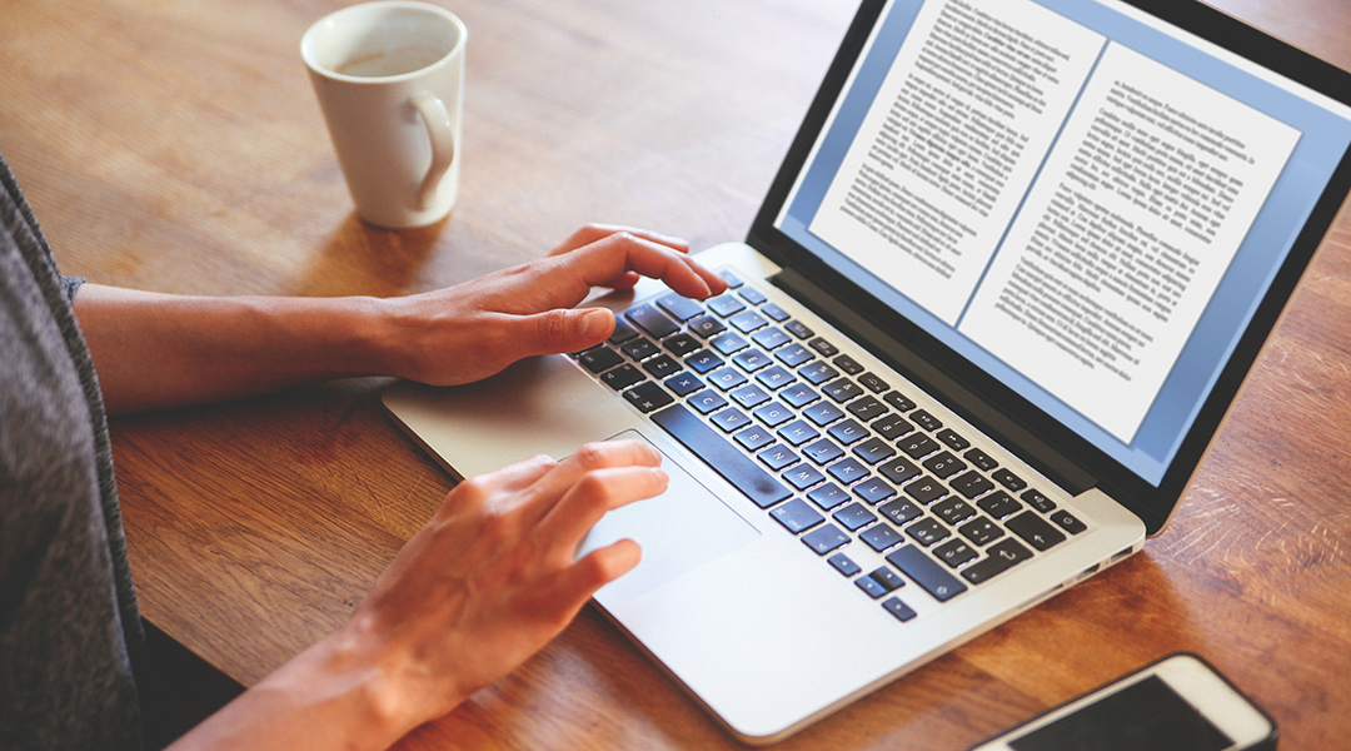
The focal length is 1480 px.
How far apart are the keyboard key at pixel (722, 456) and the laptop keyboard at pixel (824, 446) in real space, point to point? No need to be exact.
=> 5 cm
